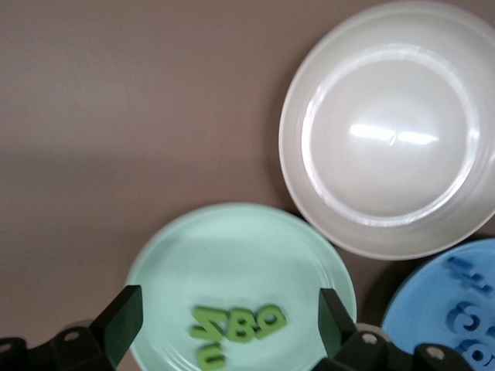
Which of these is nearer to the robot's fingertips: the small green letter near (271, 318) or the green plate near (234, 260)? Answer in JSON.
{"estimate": "green plate"}
